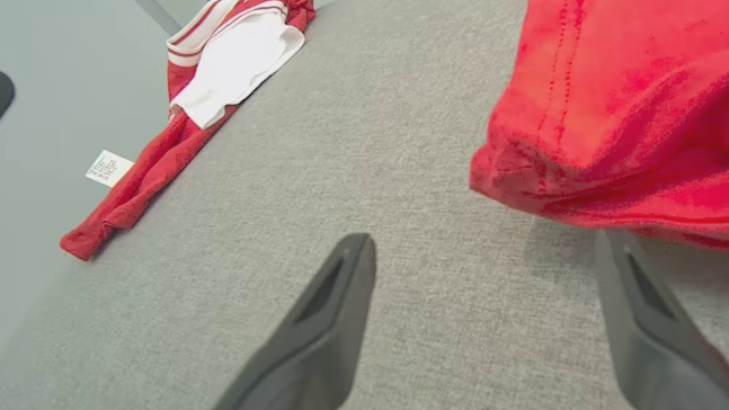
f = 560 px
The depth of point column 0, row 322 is 37.6 inches.
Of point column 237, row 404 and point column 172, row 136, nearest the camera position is point column 237, row 404.
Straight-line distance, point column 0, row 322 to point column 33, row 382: 24.7 inches.
